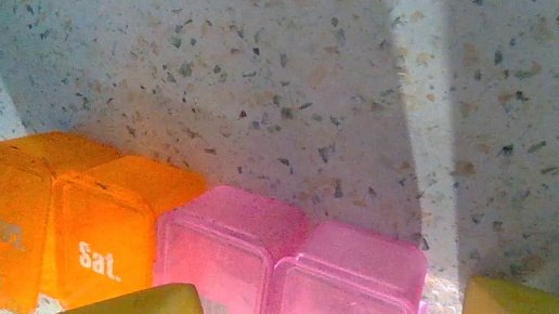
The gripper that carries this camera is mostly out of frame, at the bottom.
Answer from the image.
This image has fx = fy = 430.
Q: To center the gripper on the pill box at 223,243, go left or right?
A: left
